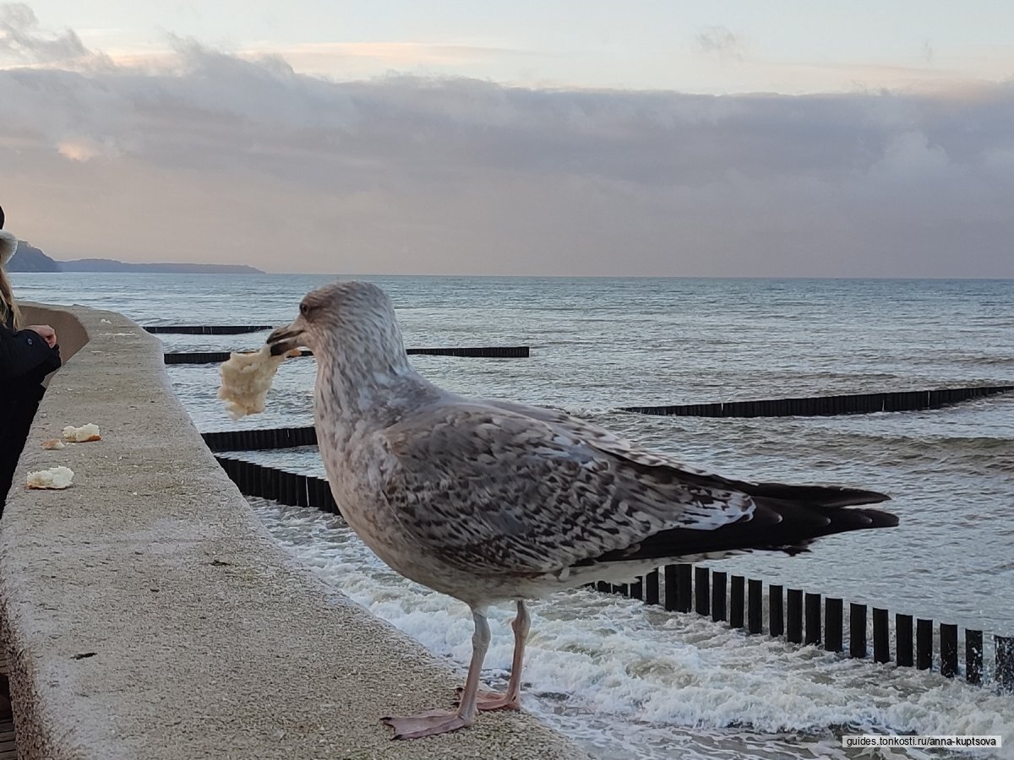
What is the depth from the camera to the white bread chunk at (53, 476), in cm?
553.1
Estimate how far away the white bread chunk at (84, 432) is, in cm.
684.0
